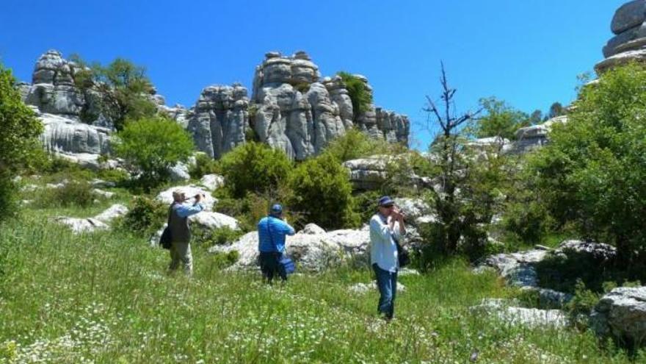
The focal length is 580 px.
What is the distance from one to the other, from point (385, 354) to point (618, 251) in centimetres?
1309

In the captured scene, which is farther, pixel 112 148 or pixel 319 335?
pixel 112 148

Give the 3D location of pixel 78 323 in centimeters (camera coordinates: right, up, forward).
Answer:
(-232, -133, 549)

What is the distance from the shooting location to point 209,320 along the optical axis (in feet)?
20.8

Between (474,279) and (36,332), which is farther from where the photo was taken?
(474,279)

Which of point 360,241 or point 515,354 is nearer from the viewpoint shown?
point 515,354

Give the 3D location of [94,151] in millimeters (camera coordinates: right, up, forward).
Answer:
(-23456, 3087, 59562)

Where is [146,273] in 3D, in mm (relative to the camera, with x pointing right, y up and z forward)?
(-3045, -1570, 10016)

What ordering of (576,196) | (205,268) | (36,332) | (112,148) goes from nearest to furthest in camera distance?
(36,332)
(205,268)
(576,196)
(112,148)

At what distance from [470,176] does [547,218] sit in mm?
2911

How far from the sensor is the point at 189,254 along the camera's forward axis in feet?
44.9

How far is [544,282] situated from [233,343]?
41.9ft

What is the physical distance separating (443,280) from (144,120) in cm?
4523

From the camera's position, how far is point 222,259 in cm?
1819

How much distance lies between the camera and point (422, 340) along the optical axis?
6828 millimetres

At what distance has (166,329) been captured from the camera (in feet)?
18.9

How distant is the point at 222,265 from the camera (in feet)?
56.1

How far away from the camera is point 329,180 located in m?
26.8

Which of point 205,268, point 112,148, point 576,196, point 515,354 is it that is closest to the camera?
point 515,354

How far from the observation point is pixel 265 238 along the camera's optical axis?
1252 cm

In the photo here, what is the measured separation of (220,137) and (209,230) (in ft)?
171

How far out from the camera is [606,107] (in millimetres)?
18969

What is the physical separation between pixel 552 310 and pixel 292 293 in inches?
224
